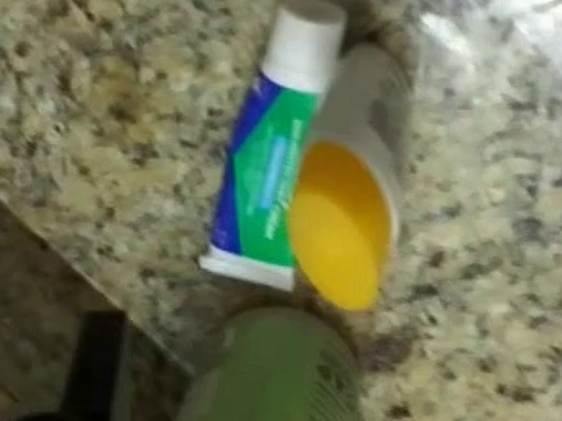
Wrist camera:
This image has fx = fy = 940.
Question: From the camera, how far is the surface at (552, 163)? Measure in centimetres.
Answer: Around 34.2 cm

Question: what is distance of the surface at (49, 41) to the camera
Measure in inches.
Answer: Around 14.0 in

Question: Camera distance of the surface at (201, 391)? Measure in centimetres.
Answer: Around 35.3 cm

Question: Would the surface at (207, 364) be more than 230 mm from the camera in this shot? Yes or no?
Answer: Yes

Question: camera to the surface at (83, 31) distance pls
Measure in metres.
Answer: Around 0.351 m

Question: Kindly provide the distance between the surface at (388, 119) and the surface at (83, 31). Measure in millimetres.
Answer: Around 131 mm

